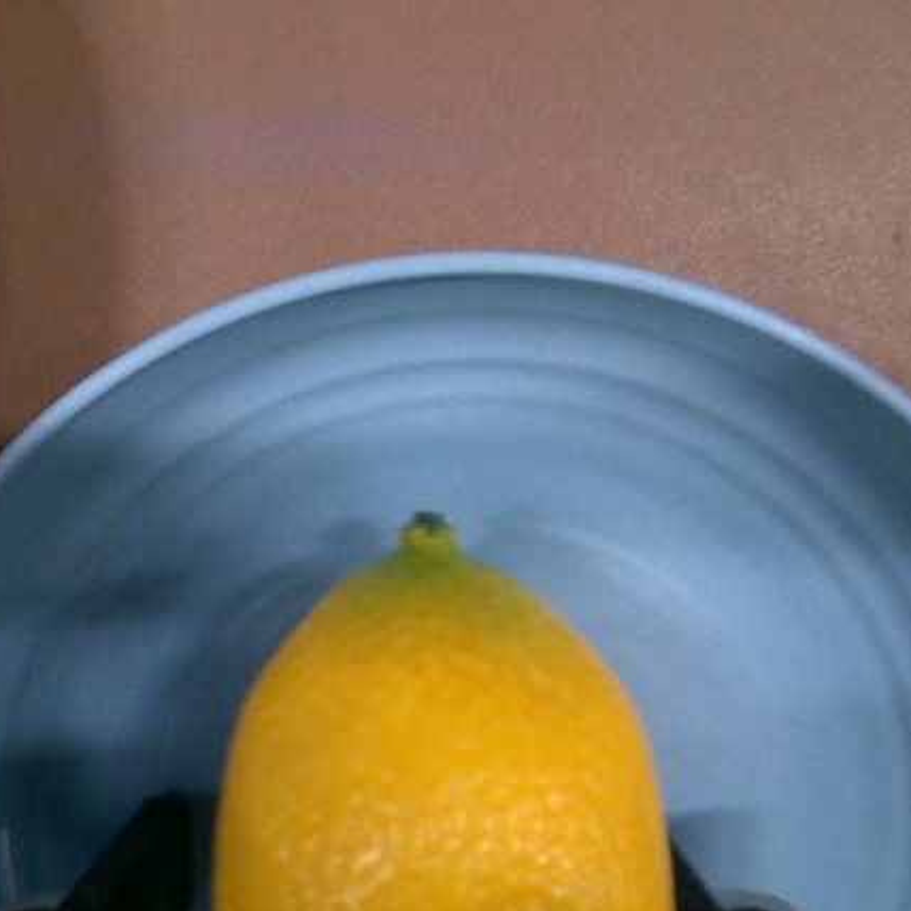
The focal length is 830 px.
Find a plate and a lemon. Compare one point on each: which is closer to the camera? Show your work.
Plate: at (848, 639), depth ≈ 13.3 cm
Lemon: at (441, 846), depth ≈ 8.6 cm
Compare the depths: 8.6 < 13.3
Closer: lemon
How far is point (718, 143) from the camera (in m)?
0.135
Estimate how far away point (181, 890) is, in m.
0.148
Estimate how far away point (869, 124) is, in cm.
13.4
